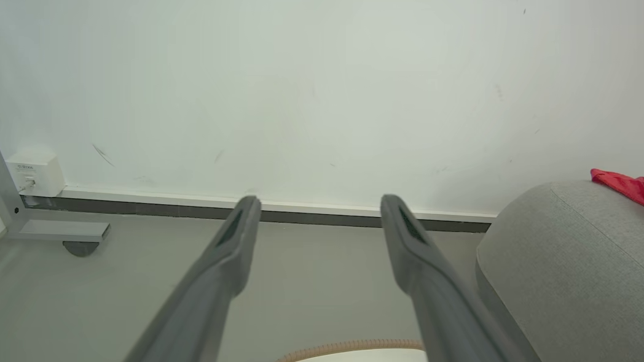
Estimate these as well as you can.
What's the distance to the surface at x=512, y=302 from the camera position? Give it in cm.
The surface at x=512, y=302 sits about 57.6 cm away.

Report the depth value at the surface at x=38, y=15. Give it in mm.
Looks like 514 mm.

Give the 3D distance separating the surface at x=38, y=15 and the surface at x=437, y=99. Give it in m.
The distance is about 0.825 m.

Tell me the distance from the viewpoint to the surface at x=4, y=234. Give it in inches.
The camera is 21.8 in from the surface at x=4, y=234.

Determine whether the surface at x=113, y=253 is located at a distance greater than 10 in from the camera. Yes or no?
yes

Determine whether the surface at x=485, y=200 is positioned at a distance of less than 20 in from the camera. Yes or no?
no

